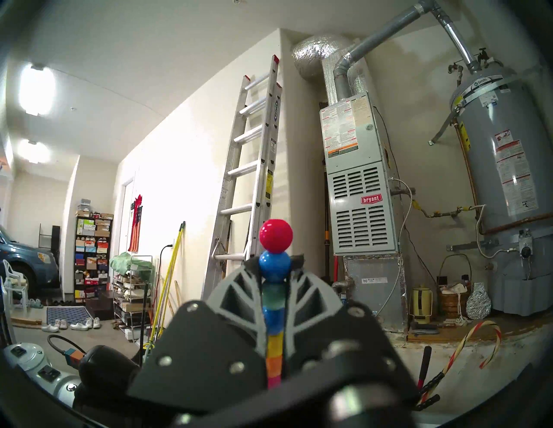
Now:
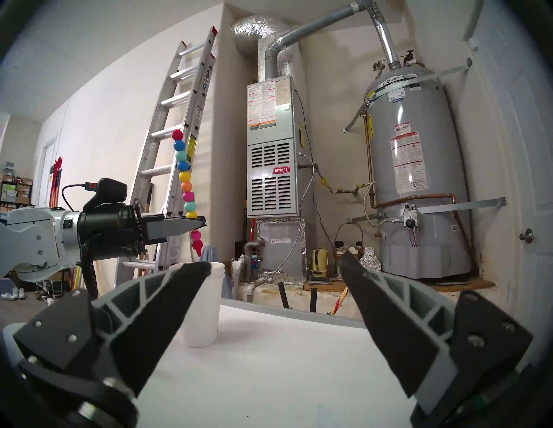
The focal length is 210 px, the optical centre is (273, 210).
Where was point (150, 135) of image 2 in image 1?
[227, 173]
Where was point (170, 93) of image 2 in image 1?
[241, 129]
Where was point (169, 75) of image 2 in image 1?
[238, 111]
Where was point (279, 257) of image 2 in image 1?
[373, 299]
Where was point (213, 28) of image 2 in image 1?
[274, 56]
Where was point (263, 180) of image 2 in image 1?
[350, 212]
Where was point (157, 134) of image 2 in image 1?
[233, 172]
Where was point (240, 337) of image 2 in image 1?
out of view
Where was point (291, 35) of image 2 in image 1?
[358, 49]
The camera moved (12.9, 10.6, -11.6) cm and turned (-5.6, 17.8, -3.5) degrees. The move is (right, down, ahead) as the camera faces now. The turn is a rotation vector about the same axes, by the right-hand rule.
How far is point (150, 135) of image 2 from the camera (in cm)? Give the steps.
Same point in image 1: (227, 173)
Lens distortion: too large to triangulate
Estimated depth ≈ 146.6 cm
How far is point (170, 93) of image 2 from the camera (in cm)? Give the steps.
Same point in image 1: (241, 129)
Lens distortion: too large to triangulate
Estimated depth ≈ 163.9 cm
